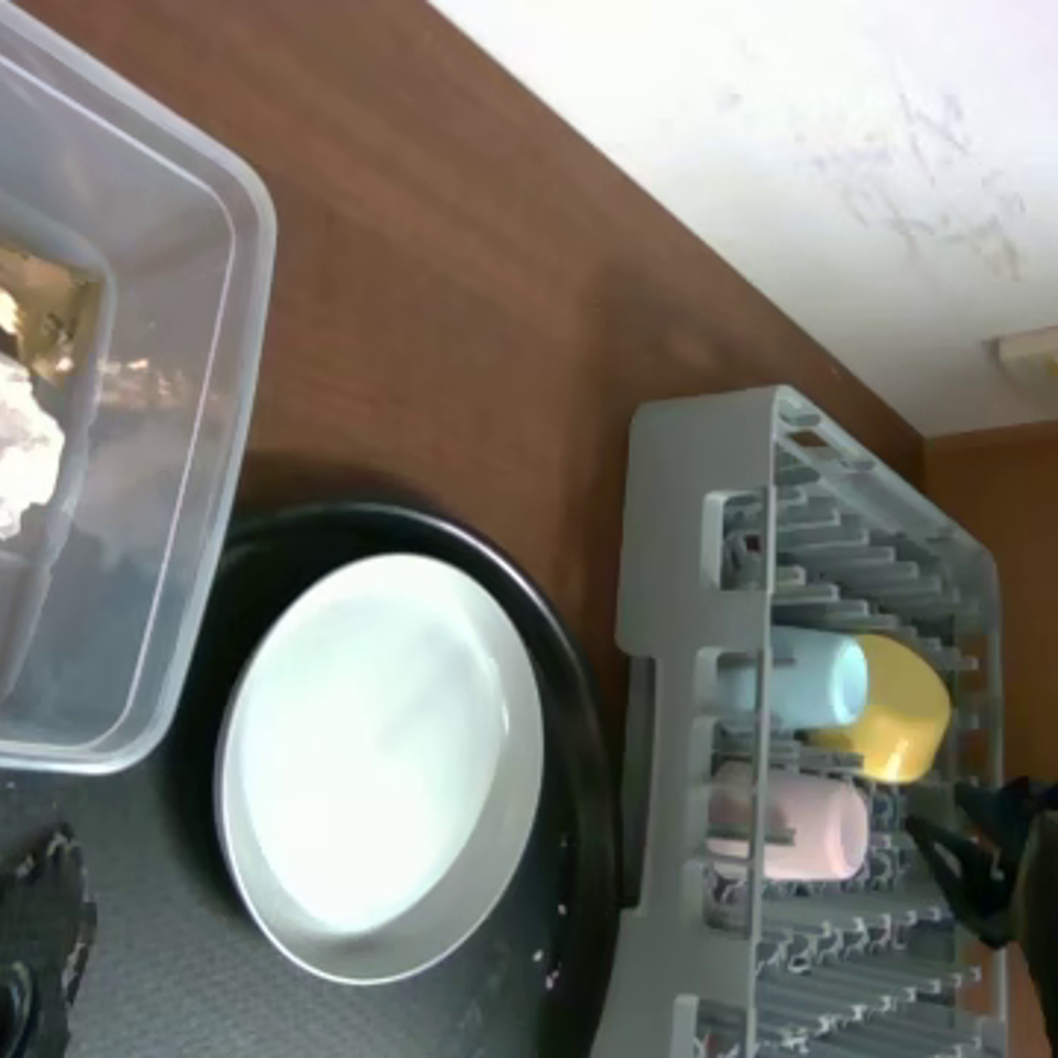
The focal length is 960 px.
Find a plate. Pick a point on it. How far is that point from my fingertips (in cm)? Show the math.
Where the fingertips would meet: pixel (550, 869), depth ≈ 9.5 cm
Plate: pixel (386, 733), depth ≈ 44.8 cm
Ahead = object depth - fingertip depth = 44.8 - 9.5 = 35.3 cm
Right of the fingertips ≈ -8.1 cm
Down from the fingertips ≈ 6.1 cm
Straight-line distance = √(ahead² + right² + down²) = √(35.3² + (-8.1)² + 6.1²) = 36.7 cm
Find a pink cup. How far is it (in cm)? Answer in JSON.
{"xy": [815, 806], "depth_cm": 57.6}
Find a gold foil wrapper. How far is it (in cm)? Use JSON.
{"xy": [24, 292], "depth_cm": 30.9}
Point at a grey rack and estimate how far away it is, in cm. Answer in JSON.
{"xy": [724, 574], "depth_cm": 57.9}
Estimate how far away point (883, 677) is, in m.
0.698
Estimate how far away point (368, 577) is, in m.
0.436
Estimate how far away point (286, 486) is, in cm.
42.3
